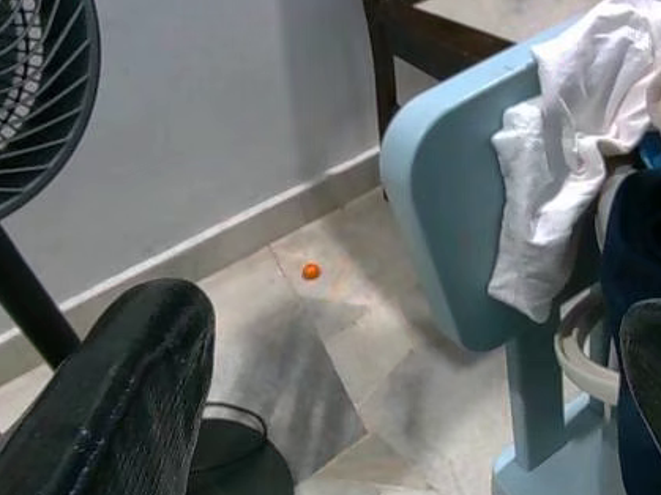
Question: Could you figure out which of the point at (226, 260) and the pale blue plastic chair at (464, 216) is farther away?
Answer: the point at (226, 260)

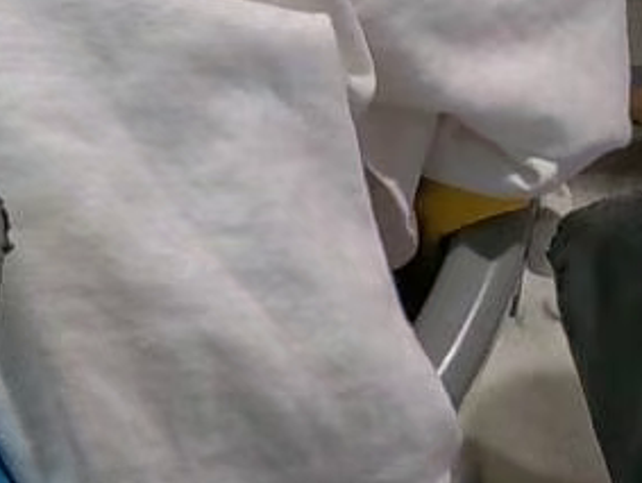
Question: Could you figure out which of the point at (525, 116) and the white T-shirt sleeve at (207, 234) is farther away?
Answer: the point at (525, 116)

